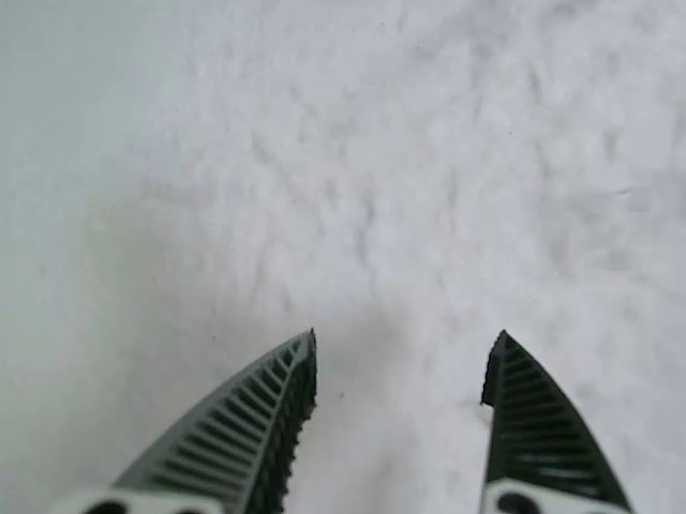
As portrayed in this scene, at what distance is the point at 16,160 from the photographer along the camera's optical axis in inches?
8.91

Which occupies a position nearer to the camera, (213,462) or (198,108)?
(213,462)

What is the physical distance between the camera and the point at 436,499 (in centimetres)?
15.4

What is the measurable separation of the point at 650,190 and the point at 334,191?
0.357 ft

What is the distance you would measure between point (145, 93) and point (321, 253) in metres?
0.114

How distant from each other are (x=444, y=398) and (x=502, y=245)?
56 millimetres

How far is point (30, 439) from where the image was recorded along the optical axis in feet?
0.623

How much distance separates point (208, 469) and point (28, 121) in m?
0.221

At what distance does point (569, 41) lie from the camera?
0.596ft

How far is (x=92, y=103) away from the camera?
224mm

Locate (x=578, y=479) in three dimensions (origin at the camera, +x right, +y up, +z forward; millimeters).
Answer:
(37, -35, 76)

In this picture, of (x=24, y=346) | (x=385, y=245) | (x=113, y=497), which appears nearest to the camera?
(x=113, y=497)

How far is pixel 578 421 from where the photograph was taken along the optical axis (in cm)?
8.8

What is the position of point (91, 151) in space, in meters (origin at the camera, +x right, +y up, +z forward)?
(-0.112, 0.048, 0.218)

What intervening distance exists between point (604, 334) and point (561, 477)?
9.3 cm

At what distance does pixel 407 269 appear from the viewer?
0.570 ft

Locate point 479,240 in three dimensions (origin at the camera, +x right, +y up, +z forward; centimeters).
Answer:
(4.8, 0.6, 17.1)

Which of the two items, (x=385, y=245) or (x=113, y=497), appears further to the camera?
(x=385, y=245)

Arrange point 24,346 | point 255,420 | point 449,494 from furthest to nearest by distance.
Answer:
point 24,346 > point 449,494 > point 255,420

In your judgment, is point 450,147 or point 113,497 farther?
point 450,147

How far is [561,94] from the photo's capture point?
17.7cm

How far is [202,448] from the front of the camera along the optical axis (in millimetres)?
87
